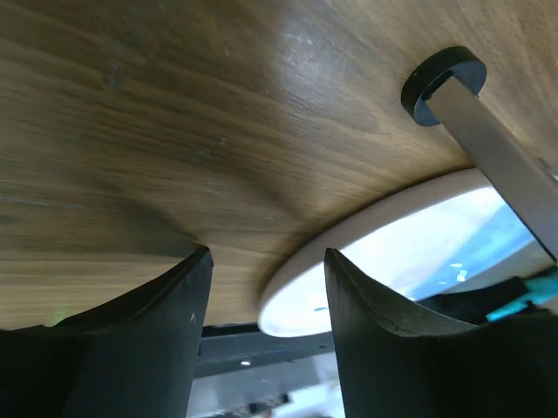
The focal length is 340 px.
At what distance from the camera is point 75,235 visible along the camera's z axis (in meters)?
0.112

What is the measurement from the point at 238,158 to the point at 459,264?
0.226 m

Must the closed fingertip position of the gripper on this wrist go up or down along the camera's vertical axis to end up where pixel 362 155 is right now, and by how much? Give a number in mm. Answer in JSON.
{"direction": "up", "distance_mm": 40}

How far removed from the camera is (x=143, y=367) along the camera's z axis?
7.7 centimetres

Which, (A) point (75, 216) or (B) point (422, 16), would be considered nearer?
(B) point (422, 16)

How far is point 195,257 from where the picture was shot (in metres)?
0.131

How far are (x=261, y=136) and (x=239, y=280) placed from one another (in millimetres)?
105

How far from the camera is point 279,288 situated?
0.597 feet

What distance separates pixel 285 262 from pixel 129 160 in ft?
0.357

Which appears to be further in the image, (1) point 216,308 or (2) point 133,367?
(1) point 216,308

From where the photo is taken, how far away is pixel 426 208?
0.149m

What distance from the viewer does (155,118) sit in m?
0.085

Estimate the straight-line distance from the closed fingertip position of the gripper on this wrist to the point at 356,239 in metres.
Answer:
0.042

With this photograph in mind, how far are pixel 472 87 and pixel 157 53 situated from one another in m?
0.091

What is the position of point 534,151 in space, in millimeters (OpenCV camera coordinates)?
(124, -30, 165)

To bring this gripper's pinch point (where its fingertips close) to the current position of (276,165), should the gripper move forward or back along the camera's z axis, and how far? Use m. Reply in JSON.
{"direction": "back", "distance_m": 0.035}

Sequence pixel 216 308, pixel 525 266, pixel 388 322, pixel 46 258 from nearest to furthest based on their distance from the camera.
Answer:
pixel 388 322 → pixel 46 258 → pixel 216 308 → pixel 525 266

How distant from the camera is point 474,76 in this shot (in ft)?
0.328

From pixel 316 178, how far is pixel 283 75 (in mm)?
49

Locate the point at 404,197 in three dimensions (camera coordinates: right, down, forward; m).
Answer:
(0.056, -0.007, 0.153)

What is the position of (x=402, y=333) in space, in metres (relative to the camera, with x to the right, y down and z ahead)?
(0.021, 0.021, 0.060)

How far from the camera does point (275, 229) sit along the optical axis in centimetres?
15.0

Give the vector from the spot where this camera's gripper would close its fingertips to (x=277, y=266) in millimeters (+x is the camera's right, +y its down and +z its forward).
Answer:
(4, 10, 37)

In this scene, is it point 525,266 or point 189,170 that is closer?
point 189,170

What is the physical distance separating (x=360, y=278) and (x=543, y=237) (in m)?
0.049

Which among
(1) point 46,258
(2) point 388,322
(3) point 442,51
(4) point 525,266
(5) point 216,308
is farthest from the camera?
(4) point 525,266

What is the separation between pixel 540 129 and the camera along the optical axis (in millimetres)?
150
